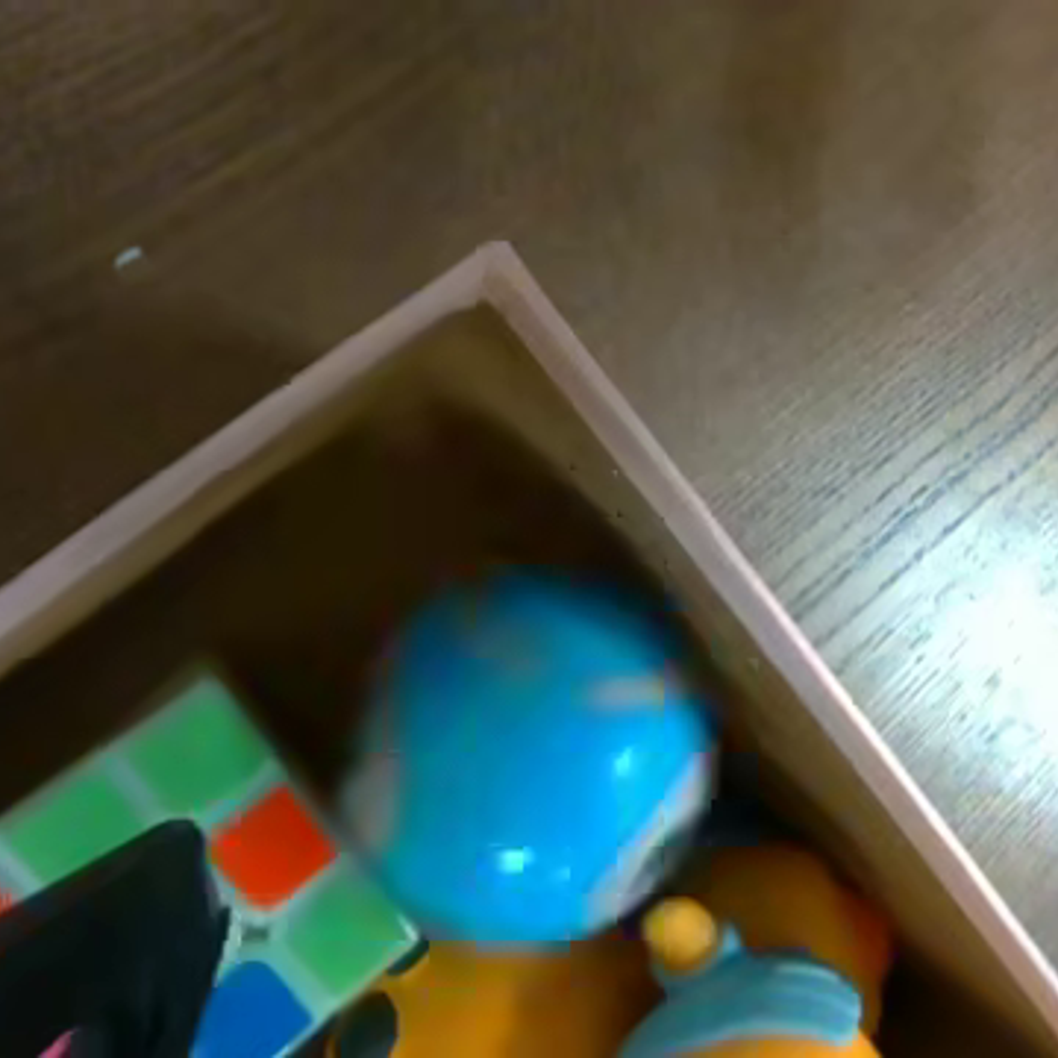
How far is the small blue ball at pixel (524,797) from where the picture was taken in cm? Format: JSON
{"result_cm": 15.8}
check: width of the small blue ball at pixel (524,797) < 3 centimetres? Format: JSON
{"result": false}
